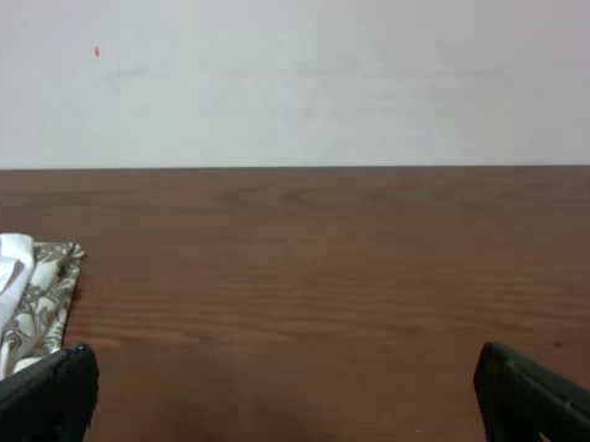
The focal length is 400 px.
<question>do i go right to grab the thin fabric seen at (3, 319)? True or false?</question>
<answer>false</answer>
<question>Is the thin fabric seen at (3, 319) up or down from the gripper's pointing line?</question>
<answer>Down.</answer>
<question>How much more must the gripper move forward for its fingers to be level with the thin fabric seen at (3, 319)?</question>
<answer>Approximately 13.8 centimeters.</answer>
